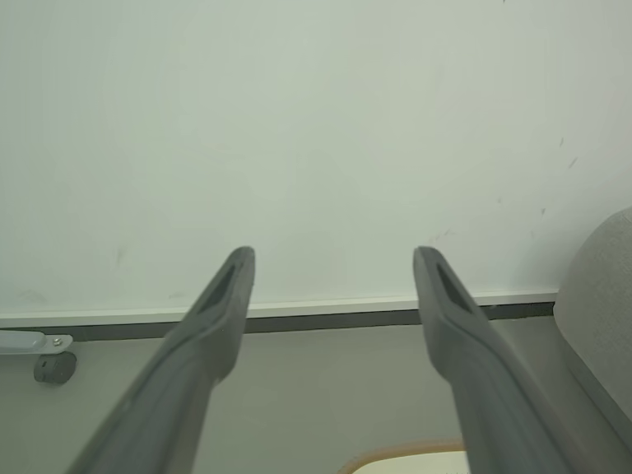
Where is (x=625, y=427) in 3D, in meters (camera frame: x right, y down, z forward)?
(0.445, 0.275, 0.537)

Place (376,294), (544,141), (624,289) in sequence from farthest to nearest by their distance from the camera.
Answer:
(376,294), (544,141), (624,289)

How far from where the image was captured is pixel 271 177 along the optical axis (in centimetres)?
67.7

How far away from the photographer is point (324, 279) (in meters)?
0.783

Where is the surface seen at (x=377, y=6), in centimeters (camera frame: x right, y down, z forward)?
(8.7, -32.2, 56.1)

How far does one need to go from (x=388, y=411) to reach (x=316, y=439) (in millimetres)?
132

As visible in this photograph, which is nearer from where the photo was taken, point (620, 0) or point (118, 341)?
point (620, 0)

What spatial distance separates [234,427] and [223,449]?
4.1 cm

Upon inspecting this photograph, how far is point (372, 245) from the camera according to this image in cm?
75.2

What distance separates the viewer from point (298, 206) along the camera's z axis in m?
0.705

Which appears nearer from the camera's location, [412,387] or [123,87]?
[123,87]

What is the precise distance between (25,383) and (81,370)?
95 millimetres

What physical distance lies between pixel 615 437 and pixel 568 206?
0.399 m

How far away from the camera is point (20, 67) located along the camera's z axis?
57.9 centimetres

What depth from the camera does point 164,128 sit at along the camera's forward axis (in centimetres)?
63.1

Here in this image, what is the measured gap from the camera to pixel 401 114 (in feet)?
2.085

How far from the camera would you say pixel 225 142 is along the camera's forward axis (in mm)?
645

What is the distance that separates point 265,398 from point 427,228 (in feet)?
1.391

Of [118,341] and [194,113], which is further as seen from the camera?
[118,341]

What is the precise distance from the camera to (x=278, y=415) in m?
0.672

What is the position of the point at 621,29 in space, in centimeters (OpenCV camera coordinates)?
(46.8, -31.9, 58.3)

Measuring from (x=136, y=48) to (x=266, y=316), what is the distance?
0.509 m

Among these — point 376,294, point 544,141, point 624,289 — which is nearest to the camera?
point 624,289
